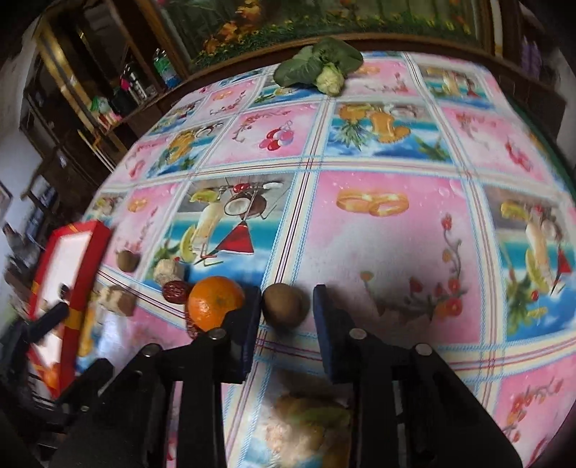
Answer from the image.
Measured point to point, the orange at <215, 302> and the spot at pixel <107, 140> are 231 centimeters apart.
The brown kiwi at <284, 305> appears at a camera distance of 11 centimeters.
The spot at pixel <107, 140> is more remote from the camera than the spot at pixel <232, 327> by 135 centimeters.
